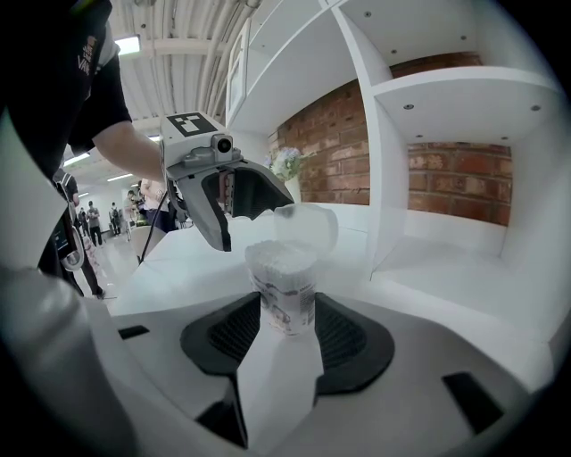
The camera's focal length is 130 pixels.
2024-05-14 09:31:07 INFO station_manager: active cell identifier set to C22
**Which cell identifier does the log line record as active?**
Cell identifier C22

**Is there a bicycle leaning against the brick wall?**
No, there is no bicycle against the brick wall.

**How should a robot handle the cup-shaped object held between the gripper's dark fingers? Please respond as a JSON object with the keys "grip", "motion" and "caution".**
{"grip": "gentle and even on both sides", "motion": "slow and upright", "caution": "avoid squeezing hard, as the object may deform or spill"}

**Of the container at (x=284, y=286) and point (x=244, y=243), is the latter farther from the camera?**
Yes

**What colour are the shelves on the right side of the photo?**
The shelves are white.

